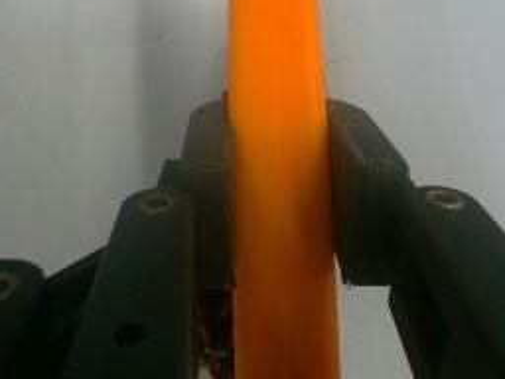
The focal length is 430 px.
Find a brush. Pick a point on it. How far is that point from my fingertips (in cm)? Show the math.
Where the fingertips would meet: at (277, 166), depth ≈ 11.2 cm
Brush: at (277, 54), depth ≈ 8.9 cm
Ahead = object depth - fingertip depth = 8.9 - 11.2 = -2.3 cm
Right of the fingertips ≈ -0.2 cm
Down from the fingertips ≈ -2.5 cm
Total distance = √(ahead² + right² + down²) = √((-2.3)² + (-0.2)² + (-2.5)²) = 3.4 cm
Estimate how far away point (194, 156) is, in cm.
8.0
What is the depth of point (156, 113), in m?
0.152
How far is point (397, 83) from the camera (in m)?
0.186
